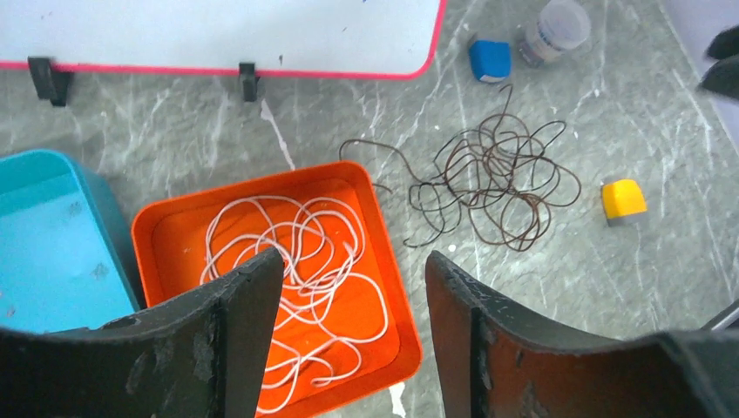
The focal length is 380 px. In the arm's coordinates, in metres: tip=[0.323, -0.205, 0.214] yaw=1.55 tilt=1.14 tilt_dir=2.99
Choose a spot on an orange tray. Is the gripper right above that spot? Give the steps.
Orange tray: pixel (402, 323)
Where the gripper would land: (302, 281)
Offset right in the image ≈ 0.086 m
Offset up in the image ≈ -0.035 m
Image right, in the arm's axes = (cos(yaw), sin(yaw)) = (cos(1.55), sin(1.55)) = (0.021, 1.000)
Image up, in the arm's axes = (-sin(yaw), cos(yaw)) = (-1.000, 0.021)
Move = offset right · image right + offset up · image up = 0.086 · (0.021, 1.000) + (-0.035) · (-1.000, 0.021) = (0.037, 0.085) m
New position = tip + move = (0.323, -0.205) + (0.037, 0.085) = (0.360, -0.120) m
Distance to move = √(0.037² + 0.085²) = 0.093 m
Lined up (within 0.02 m)? 0.093 ≥ 0.02, so no
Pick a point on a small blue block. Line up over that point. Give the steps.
Small blue block: pixel (489, 59)
Where the gripper would land: (302, 281)
Offset right in the image ≈ 0.192 m
Offset up in the image ≈ 0.247 m
Image right, in the arm's axes = (cos(yaw), sin(yaw)) = (cos(1.55), sin(1.55)) = (0.021, 1.000)
Image up, in the arm's axes = (-sin(yaw), cos(yaw)) = (-1.000, 0.021)
Move = offset right · image right + offset up · image up = 0.192 · (0.021, 1.000) + 0.247 · (-1.000, 0.021) = (-0.243, 0.197) m
New position = tip + move = (0.323, -0.205) + (-0.243, 0.197) = (0.080, -0.008) m
Distance to move = √((-0.243)² + 0.197²) = 0.313 m
Already lined up (within 0.02 m)? 0.313 ≥ 0.02, so no
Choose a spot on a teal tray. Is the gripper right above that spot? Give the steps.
Teal tray: pixel (44, 245)
Where the gripper would land: (302, 281)
Offset right in the image ≈ -0.203 m
Offset up in the image ≈ 0.023 m
Image right, in the arm's axes = (cos(yaw), sin(yaw)) = (cos(1.55), sin(1.55)) = (0.021, 1.000)
Image up, in the arm's axes = (-sin(yaw), cos(yaw)) = (-1.000, 0.021)
Move = offset right · image right + offset up · image up = -0.203 · (0.021, 1.000) + 0.023 · (-1.000, 0.021) = (-0.027, -0.203) m
New position = tip + move = (0.323, -0.205) + (-0.027, -0.203) = (0.296, -0.408) m
Distance to move = √((-0.027)² + (-0.203)²) = 0.205 m
Lined up (within 0.02 m)? 0.205 ≥ 0.02, so no
